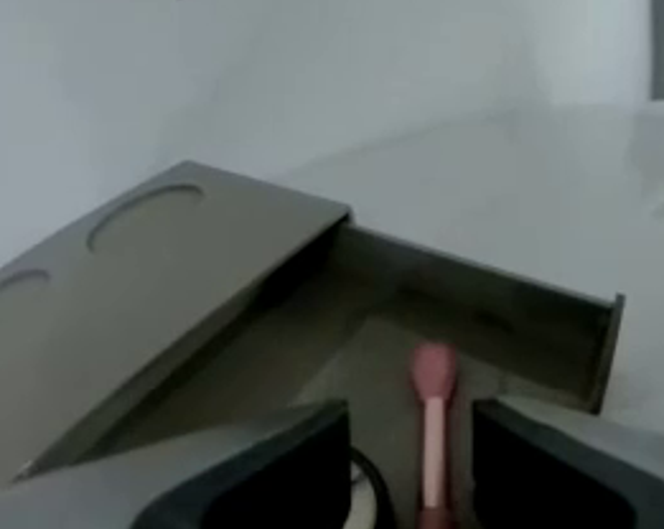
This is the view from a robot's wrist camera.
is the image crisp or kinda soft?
It's fairly soft and blurry, with little fine detail.
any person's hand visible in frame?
No, there's no human hand in view.
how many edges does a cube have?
A cube has 12 edges.
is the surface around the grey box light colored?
Yes, the surface around it is a pale whitish grey.
Along the viewing direction, how far away is the spot at (553, 171)?
0.263 m
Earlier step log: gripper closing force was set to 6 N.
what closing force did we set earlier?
The closing force was set to 6 N.
Check whether the slim pink makeup brush at (433, 451) lies at a greater depth than the spot at (624, 263).
nope
